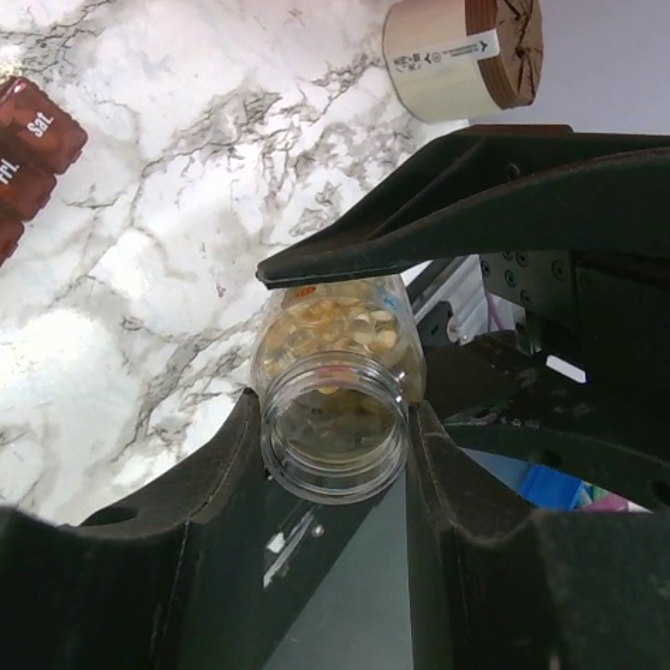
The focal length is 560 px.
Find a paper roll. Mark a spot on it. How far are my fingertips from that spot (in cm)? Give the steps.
Where the fingertips would meet: pixel (343, 407), depth ≈ 14.9 cm
Paper roll: pixel (462, 48), depth ≈ 46.3 cm
Ahead = object depth − fingertip depth = 46.3 − 14.9 = 31.4 cm
Right of the fingertips ≈ 8.7 cm
Down from the fingertips ≈ -26.2 cm
Distance = √(ahead² + right² + down²) = √(31.4² + 8.7² + (-26.2)²) = 41.8 cm
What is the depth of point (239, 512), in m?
0.073
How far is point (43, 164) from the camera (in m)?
0.257
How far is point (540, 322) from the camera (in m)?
0.194
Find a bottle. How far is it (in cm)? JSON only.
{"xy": [337, 366], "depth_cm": 13.0}
